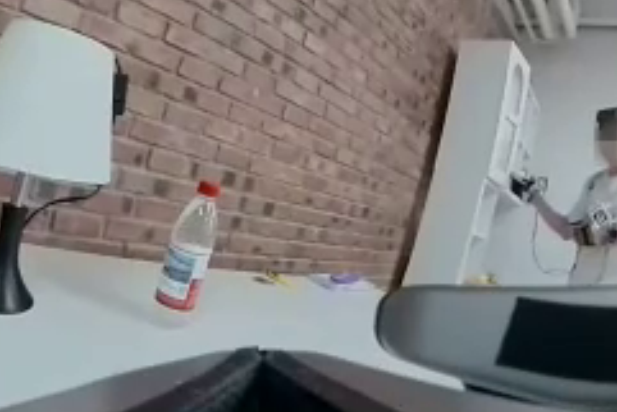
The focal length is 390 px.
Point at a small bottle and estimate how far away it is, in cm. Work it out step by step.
Pixel: (185, 267)
Edges: (172, 309), (208, 183)
Apparent size = sqrt((208 - 172)^2 + (309 - 183)^2) = 131 px
Real size ≈ 19.3 cm
Distance = focal length * real size / apparent size = 390 * 19.3 / 131 = 57.5 cm
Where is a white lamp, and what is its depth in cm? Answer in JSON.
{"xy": [37, 113], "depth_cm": 38.7}
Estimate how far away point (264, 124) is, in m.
1.107
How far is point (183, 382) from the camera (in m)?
0.086
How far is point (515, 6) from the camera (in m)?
2.199
